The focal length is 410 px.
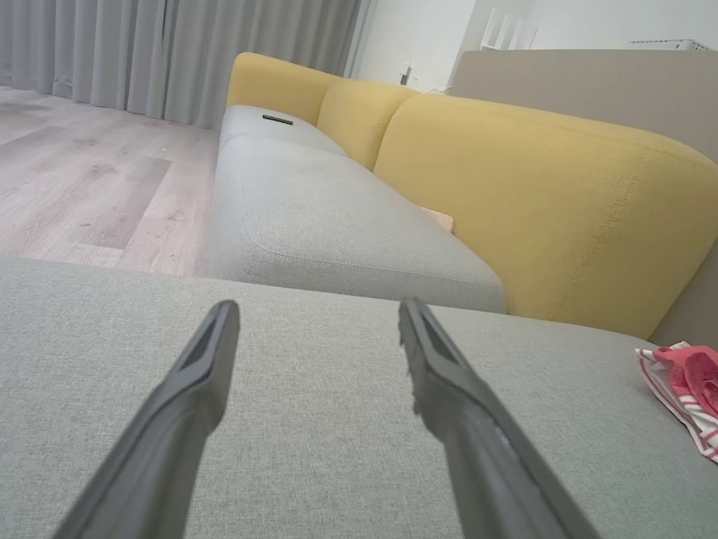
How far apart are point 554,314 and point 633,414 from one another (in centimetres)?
42.5

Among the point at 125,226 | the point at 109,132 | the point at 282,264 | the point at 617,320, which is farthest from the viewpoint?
the point at 109,132

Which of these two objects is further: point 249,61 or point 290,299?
point 249,61

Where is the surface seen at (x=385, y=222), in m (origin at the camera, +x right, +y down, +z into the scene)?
(0.054, -0.100, 0.874)

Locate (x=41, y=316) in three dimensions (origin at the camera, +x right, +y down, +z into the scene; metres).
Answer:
(-0.254, 0.037, 0.297)

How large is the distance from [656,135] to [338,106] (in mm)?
1832

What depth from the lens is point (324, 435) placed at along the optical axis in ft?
0.89

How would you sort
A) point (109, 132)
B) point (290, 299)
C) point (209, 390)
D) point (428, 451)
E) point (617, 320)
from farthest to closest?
point (109, 132), point (617, 320), point (290, 299), point (428, 451), point (209, 390)

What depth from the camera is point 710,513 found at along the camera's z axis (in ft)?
1.06

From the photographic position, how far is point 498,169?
3.303 ft

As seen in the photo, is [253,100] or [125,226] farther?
[253,100]

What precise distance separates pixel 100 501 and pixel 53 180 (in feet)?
6.17

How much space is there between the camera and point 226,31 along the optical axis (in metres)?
3.16

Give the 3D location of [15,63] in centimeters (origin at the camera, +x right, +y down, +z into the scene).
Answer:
(-263.8, -159.8, 280.0)

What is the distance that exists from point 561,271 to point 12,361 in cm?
83.7

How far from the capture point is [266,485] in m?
0.23

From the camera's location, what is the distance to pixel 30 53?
2.81 m

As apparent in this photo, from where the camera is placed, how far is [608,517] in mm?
285

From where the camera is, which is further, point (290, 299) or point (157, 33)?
point (157, 33)

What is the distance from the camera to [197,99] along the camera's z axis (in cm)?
330.2

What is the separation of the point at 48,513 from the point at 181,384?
18.2cm

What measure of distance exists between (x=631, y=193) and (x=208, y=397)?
0.84 meters

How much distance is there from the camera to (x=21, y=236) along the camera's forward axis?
1049mm
